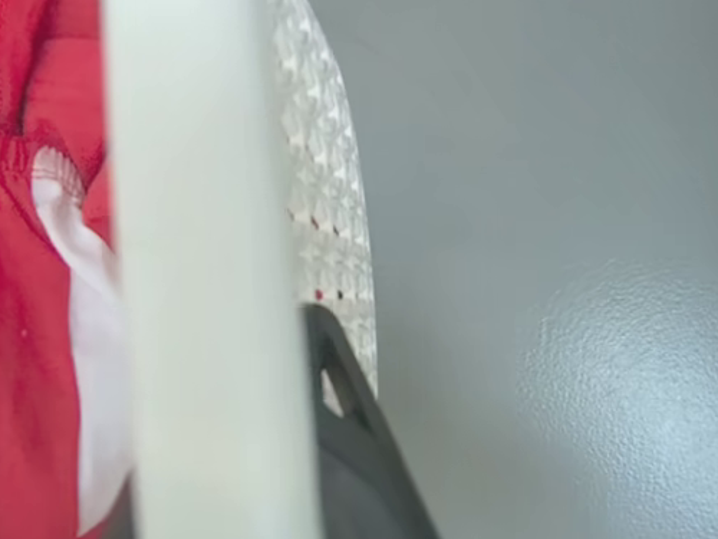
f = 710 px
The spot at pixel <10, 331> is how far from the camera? 12.9 centimetres
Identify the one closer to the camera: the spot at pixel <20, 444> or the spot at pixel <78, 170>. The spot at pixel <20, 444>
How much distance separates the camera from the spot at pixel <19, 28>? 13.9 centimetres
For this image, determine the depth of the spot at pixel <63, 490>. 13.0 centimetres
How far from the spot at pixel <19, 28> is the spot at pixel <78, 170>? 3.2 centimetres
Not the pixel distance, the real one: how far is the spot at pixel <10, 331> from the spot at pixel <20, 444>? 2.2 centimetres
